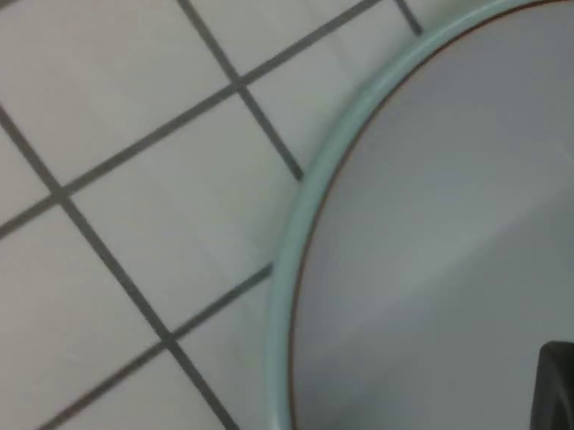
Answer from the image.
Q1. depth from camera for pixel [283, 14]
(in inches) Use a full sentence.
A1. The camera sees pixel [283, 14] at a depth of 6.2 inches.

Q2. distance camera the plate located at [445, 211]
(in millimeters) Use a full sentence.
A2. The depth of the plate located at [445, 211] is 156 millimeters.

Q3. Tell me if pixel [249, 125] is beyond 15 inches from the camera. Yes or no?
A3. No

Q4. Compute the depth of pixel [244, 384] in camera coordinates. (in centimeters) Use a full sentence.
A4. Pixel [244, 384] is at a depth of 15.4 centimeters.

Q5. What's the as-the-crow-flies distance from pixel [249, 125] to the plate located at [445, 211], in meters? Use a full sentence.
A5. The Euclidean distance from pixel [249, 125] to the plate located at [445, 211] measures 0.050 meters.

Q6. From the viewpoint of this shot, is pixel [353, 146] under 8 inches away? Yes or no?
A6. Yes

